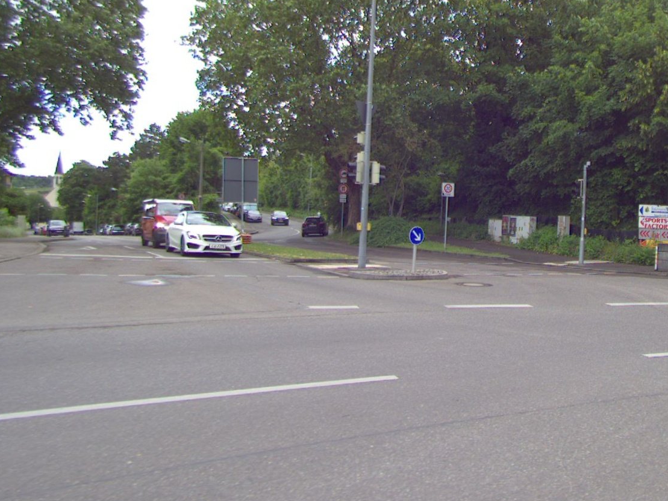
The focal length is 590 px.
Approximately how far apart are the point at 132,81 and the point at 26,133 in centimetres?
604

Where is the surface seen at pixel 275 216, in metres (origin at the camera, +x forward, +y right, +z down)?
(65.29, -6.08, -3.54)

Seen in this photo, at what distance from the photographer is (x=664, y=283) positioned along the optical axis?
12.5 metres

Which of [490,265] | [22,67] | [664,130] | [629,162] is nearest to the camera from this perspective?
[490,265]

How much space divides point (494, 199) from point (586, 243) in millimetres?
10766

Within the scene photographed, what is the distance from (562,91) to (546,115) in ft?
5.85

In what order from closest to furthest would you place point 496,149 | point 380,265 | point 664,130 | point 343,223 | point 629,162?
point 380,265, point 664,130, point 629,162, point 496,149, point 343,223

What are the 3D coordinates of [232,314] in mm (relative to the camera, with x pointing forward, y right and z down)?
(8155, -1297, 796)

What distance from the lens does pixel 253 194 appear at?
28532 millimetres

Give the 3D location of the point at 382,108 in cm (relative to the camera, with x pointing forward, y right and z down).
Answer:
(2960, 250, -687)

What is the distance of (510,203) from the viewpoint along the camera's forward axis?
33.1 m

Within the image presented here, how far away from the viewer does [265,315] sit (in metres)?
8.14

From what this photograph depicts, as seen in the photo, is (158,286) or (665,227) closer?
(158,286)

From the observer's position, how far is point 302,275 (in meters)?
13.0

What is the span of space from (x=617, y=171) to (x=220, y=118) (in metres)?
22.4

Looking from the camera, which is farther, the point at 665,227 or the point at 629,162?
the point at 629,162

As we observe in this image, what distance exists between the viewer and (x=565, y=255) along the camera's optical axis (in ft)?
69.3

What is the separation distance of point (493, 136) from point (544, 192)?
491 centimetres

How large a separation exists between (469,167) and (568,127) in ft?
40.9

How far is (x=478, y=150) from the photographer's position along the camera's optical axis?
31.8 metres

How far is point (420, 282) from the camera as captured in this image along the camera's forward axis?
12.2 metres

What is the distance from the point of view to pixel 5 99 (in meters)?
28.1

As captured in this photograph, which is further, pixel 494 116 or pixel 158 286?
pixel 494 116
